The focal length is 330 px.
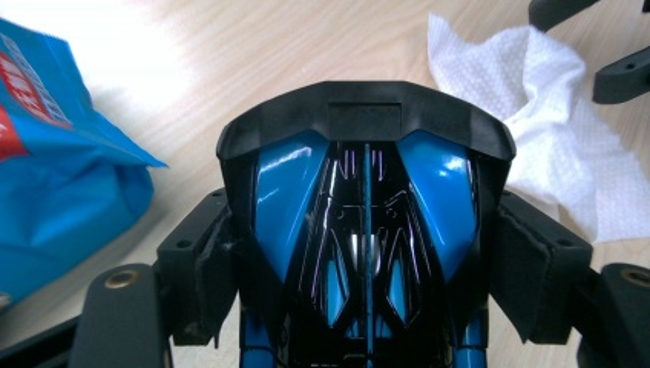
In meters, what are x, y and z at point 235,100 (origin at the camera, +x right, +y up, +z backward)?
(-0.056, 0.052, -0.207)

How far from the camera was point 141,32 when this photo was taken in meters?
0.241

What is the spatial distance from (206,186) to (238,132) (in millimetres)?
107

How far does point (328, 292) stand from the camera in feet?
0.264

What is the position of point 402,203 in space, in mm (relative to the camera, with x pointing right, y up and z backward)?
(18, -4, -78)

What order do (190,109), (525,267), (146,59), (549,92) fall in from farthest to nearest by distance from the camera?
(146,59) → (190,109) → (549,92) → (525,267)

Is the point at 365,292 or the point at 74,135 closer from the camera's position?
the point at 365,292

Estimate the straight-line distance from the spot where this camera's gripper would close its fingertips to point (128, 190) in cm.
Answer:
10.4

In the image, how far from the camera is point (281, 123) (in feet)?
0.245

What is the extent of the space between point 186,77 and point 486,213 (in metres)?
0.205

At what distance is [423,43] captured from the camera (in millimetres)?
243

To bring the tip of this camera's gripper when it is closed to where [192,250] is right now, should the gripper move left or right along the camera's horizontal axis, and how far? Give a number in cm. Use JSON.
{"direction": "left", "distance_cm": 3.6}

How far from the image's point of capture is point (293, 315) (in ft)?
0.268

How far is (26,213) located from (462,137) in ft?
0.481

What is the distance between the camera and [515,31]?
0.669 ft

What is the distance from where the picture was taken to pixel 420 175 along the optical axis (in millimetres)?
76

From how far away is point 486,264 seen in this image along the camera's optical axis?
3.17 inches

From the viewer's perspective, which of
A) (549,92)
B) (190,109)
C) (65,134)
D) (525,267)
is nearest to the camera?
(525,267)

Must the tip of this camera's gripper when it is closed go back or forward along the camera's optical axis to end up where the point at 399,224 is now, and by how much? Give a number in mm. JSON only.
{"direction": "back", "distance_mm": 35}

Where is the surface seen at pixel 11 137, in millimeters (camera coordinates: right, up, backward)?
(-103, 15, -108)

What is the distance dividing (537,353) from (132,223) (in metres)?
0.186

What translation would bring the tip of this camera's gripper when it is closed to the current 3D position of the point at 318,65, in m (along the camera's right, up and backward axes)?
(-0.015, 0.089, -0.113)

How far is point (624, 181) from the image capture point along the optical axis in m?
0.183

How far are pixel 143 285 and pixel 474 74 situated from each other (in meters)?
0.218

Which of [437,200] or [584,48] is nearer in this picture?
[437,200]

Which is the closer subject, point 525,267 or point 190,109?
point 525,267

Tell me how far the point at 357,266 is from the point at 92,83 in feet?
0.730
